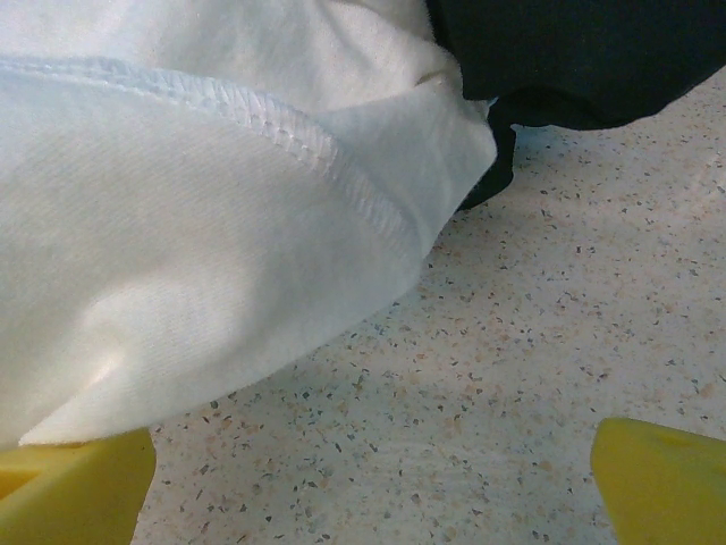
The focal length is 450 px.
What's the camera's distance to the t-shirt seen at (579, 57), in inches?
3.4 in

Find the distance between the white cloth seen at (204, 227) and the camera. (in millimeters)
70 mm

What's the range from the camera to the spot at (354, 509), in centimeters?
14.1 cm

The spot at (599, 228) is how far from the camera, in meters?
0.216 m

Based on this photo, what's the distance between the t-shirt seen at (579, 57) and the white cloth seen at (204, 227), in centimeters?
7.8 cm

